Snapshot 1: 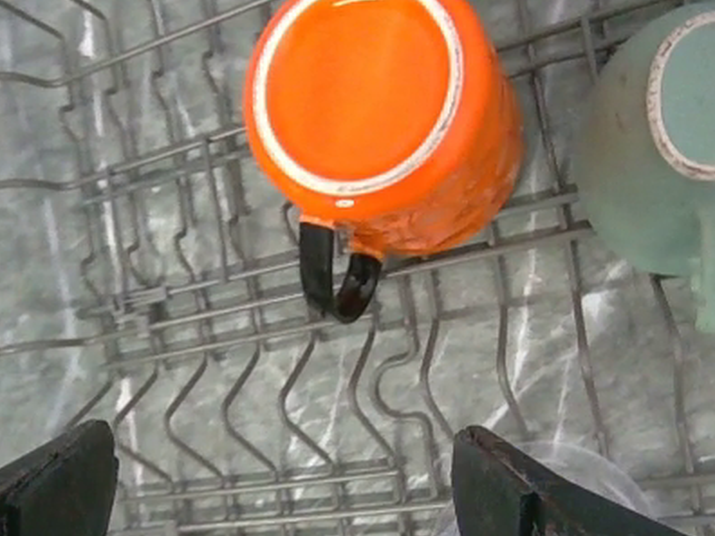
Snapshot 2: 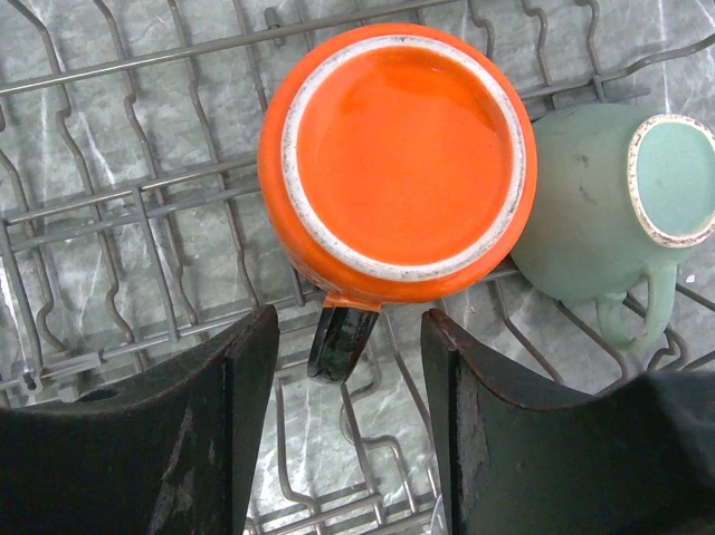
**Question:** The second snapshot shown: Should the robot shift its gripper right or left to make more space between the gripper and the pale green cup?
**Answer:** Left

